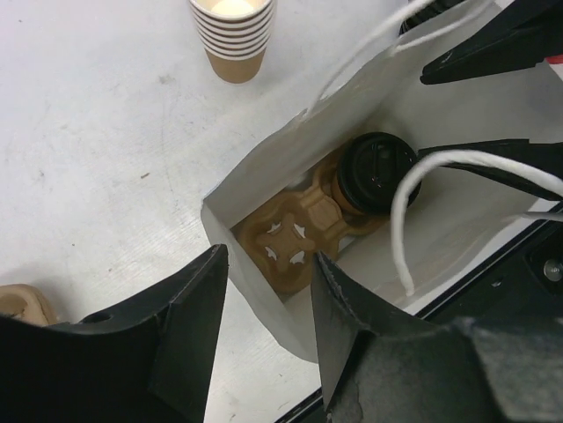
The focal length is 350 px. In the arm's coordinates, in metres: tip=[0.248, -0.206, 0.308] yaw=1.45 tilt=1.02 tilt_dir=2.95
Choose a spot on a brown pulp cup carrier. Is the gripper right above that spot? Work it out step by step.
Brown pulp cup carrier: at (310, 209)
Going straight down, the gripper lands at: (252, 258)
Offset right in the picture: about 0.066 m
Offset up in the picture: about 0.058 m
Picture right, in the arm's axes = (cos(yaw), sin(yaw)) = (cos(1.45), sin(1.45)) = (0.121, 0.993)
Picture up, in the arm's axes = (-sin(yaw), cos(yaw)) = (-0.993, 0.121)
Move = offset right * picture right + offset up * picture up = 0.066 * (0.121, 0.993) + 0.058 * (-0.993, 0.121) = (-0.050, 0.073) m
Goal = tip + move = (0.248, -0.206) + (-0.050, 0.073) = (0.198, -0.133) m
Length of the move = sqrt((-0.050)^2 + 0.073^2) = 0.088 m
Lined up (within 0.02 m)? 0.088 >= 0.02, so no
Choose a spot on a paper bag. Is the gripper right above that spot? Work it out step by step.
Paper bag: at (454, 224)
Going straight down, the gripper lands at: (252, 258)
Offset right in the picture: about 0.144 m
Offset up in the picture: about 0.026 m
Picture right, in the arm's axes = (cos(yaw), sin(yaw)) = (cos(1.45), sin(1.45)) = (0.121, 0.993)
Picture up, in the arm's axes = (-sin(yaw), cos(yaw)) = (-0.993, 0.121)
Move = offset right * picture right + offset up * picture up = 0.144 * (0.121, 0.993) + 0.026 * (-0.993, 0.121) = (-0.008, 0.146) m
Goal = tip + move = (0.248, -0.206) + (-0.008, 0.146) = (0.240, -0.060) m
Length of the move = sqrt((-0.008)^2 + 0.146^2) = 0.146 m
Lined up (within 0.02 m)? 0.146 >= 0.02, so no
